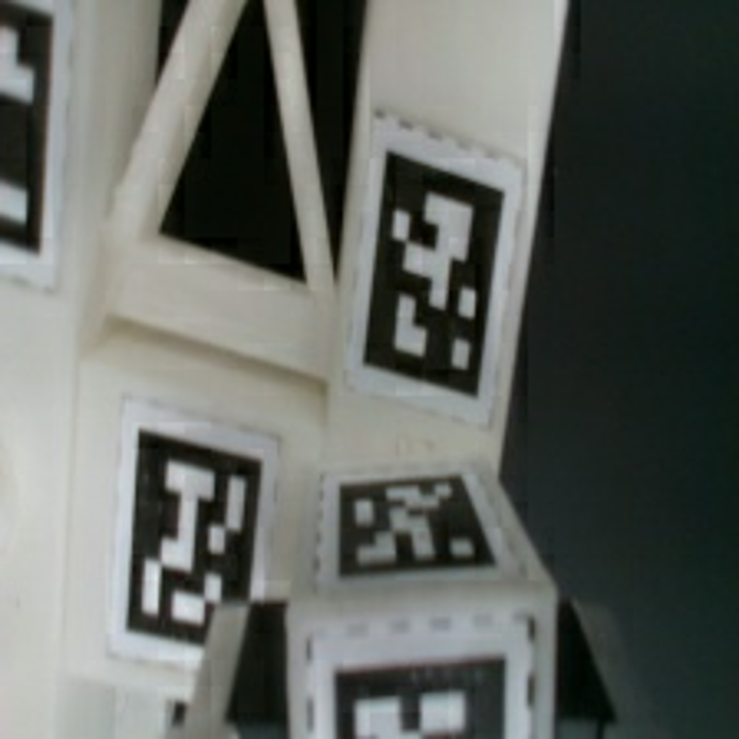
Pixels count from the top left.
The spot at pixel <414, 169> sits 88 mm from the camera.
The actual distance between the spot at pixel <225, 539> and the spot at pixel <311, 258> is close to 32 mm.
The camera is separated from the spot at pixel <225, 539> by 92 mm.
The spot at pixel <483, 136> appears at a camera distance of 89 mm.
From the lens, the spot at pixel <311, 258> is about 97 mm away.
